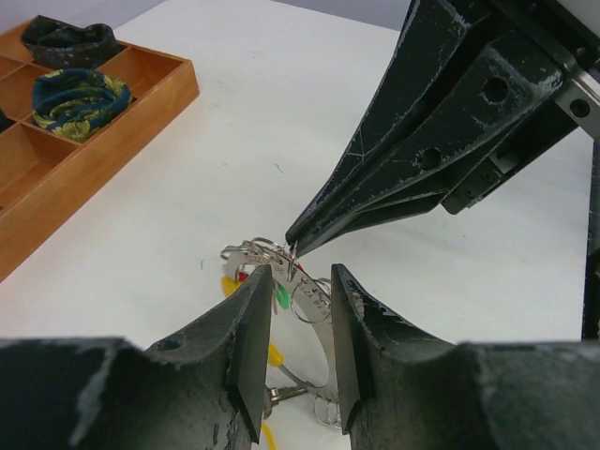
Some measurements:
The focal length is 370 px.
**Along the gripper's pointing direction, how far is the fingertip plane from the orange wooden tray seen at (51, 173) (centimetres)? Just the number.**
15.7

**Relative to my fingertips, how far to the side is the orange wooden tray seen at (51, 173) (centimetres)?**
21.9 left

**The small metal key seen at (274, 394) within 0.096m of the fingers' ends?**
No.

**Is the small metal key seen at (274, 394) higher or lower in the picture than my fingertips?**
Lower.

